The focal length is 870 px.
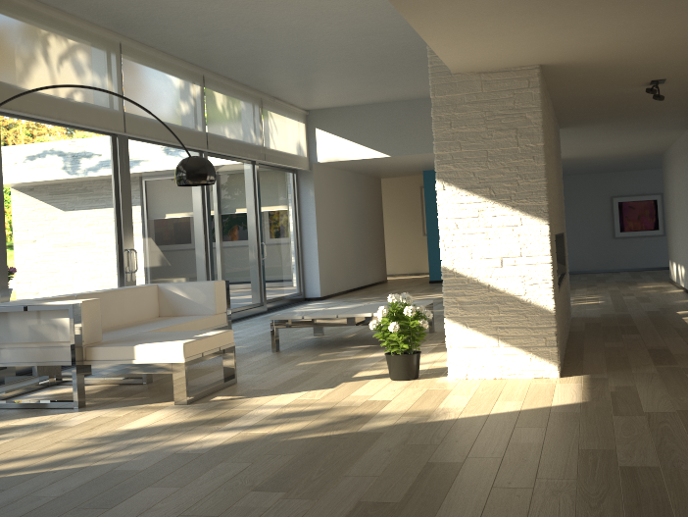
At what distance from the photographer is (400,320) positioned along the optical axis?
565 centimetres

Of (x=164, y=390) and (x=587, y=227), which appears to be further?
(x=587, y=227)

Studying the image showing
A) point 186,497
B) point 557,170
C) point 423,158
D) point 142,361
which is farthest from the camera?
point 423,158

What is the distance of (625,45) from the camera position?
16.3 ft

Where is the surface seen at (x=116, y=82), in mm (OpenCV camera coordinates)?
(-2176, -1676, 8242)

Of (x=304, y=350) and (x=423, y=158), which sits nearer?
(x=304, y=350)

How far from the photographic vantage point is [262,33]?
8.64m

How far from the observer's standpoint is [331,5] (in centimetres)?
774

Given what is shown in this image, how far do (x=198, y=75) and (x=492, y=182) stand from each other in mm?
5511

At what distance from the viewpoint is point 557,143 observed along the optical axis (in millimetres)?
7794

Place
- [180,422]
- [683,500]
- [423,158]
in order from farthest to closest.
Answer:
[423,158]
[180,422]
[683,500]

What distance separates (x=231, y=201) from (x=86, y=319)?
19.0 feet

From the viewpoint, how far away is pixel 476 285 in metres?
5.53

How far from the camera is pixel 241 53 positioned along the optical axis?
9.47 m

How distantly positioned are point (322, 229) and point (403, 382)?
8.72 metres

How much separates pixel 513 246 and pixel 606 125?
4004 millimetres

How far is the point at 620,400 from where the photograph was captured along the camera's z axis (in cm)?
461

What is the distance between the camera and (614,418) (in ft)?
13.8

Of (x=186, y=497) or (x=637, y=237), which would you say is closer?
(x=186, y=497)

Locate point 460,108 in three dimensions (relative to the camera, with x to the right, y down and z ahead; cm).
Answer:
(74, -96, 552)

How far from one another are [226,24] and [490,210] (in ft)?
12.7

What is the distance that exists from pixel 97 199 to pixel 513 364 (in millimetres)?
4324

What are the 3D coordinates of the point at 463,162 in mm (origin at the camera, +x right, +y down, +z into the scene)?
(761, -614, 5527)
